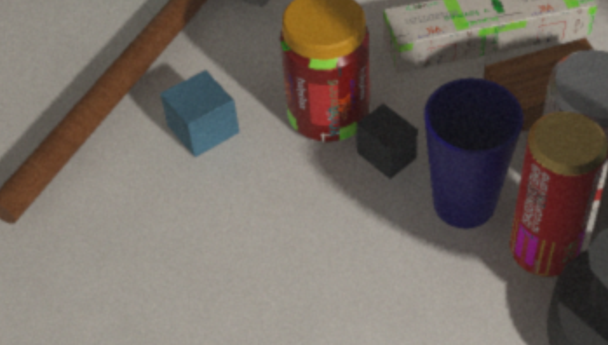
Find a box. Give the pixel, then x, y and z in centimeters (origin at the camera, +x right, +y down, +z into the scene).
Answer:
(488, 21), at (15.6, -12.8, 86.4)

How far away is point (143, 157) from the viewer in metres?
0.84

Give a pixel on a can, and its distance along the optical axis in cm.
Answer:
(556,190), 66.5 cm

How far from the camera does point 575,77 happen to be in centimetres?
72.4

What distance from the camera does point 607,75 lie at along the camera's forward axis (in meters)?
0.72

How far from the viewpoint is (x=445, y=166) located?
72.0 cm

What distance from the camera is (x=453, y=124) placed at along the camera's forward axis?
2.502 feet

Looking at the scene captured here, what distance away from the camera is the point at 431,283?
75.7 cm

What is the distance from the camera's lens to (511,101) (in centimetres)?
72.3
